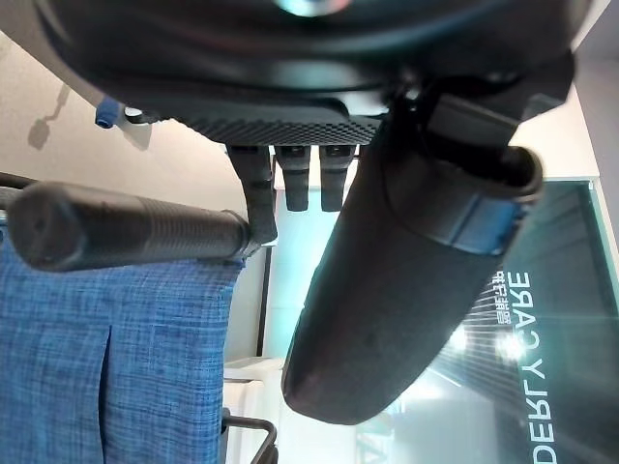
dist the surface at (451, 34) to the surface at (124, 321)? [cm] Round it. 27 centimetres
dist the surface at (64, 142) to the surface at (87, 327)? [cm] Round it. 80 centimetres
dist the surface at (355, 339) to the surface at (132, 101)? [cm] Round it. 6 centimetres
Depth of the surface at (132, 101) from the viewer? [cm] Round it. 5 centimetres
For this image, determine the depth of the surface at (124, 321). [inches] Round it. 9 inches
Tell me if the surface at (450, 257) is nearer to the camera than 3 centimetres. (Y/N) N
